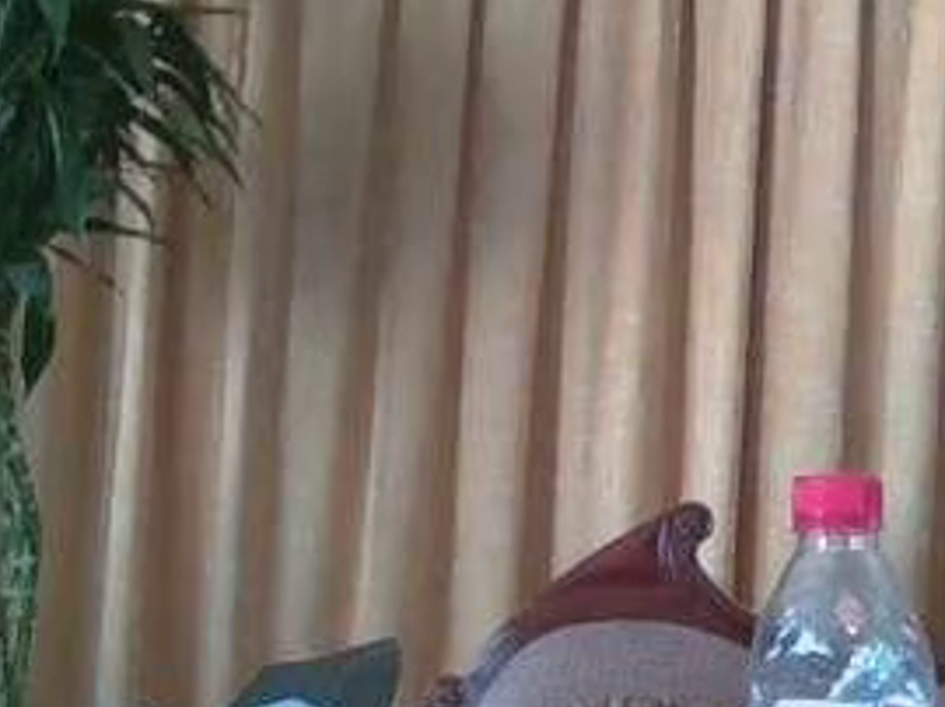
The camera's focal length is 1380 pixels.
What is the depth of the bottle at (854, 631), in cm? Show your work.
Real span ≈ 5.8 cm
Edges: (757, 631), (925, 631)
Span in pixels = 925 - 757 = 168 px
Depth = focal length × real span / span in pixels = 1380 × 5.8 / 168 = 47.6 cm
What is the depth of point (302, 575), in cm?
247.4
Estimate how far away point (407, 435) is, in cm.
248.1
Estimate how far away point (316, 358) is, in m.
2.48
